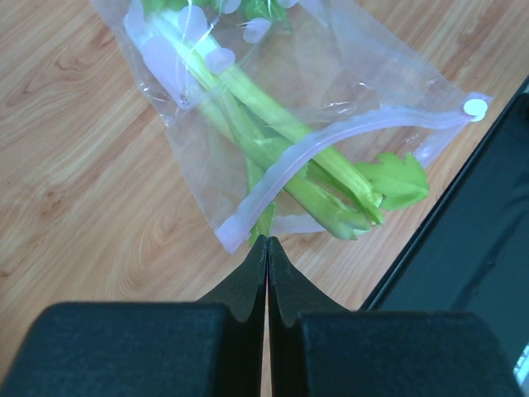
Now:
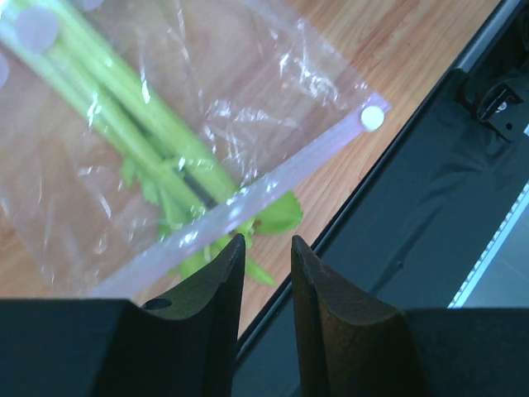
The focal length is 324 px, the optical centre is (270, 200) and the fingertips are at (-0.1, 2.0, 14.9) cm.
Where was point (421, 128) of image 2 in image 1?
[497, 143]
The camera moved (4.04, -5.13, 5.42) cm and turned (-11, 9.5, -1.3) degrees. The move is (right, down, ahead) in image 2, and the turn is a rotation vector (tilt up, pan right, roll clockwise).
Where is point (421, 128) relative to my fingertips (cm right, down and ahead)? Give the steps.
Match in image 1: (497, 143)
Lens distortion: small
Corrected for the turn = (497, 143) rotated by (11, -9.5, 1.3) degrees = (435, 89)
Disparity in y = 89 - 128 = -39 px
Pixels from centre = 89 - 200 = -111 px
Depth = (focal length * move down - pixels from centre * move ahead) / disparity = (324 * (-5.13) - (-111) * 5.42) / (-39) = (-1662.12 - (-601.62)) / (-39) = -1060.5 / (-39) = 27.2 cm
Right of the camera ~ 12.9 cm
Down from the camera ~ -6.1 cm
Offset = (right, down, depth) - fingertips = (12.9, -6.1, 27.2) - (-0.1, 2.0, 14.9) = (13.0, -8.1, 12.3) cm
If I closed now, would that point be between the fingertips? no
